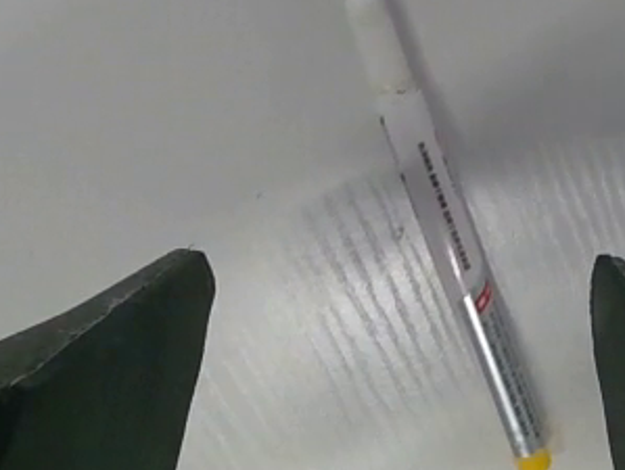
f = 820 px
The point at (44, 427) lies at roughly 9.3 cm from the camera.
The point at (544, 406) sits 19.8 cm from the camera.
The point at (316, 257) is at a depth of 18.7 cm.
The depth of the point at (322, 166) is 17.8 cm.
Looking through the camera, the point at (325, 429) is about 20.7 cm away.
